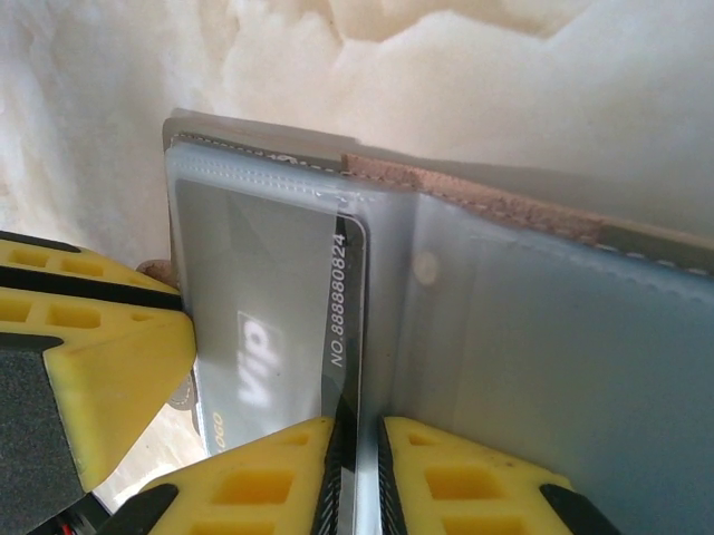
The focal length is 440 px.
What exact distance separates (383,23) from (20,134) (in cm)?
17.5

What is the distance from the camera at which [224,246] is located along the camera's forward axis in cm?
9.6

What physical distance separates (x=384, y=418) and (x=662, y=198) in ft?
0.19

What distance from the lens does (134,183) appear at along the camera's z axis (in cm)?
13.2

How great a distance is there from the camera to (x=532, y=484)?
6.3 centimetres

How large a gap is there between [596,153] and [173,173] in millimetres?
85

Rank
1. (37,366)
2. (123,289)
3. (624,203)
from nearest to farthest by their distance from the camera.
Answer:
(624,203) < (37,366) < (123,289)

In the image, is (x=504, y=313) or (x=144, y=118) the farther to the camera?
(x=144, y=118)

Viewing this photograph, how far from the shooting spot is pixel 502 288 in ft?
0.21

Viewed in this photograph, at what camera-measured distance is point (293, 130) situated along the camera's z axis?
3.44 inches

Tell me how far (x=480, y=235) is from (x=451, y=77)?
24mm

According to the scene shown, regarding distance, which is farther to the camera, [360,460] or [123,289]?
[123,289]

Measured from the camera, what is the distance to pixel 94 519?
0.28 m

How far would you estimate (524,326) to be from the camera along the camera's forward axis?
64mm

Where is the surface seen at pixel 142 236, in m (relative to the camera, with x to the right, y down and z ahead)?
(-0.068, -0.011, 0.138)

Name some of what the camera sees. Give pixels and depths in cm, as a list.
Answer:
- vip card [344,292]: 7.9 cm

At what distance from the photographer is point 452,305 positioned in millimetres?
70

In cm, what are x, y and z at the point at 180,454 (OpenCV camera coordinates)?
(-7.0, 7.2, 17.3)
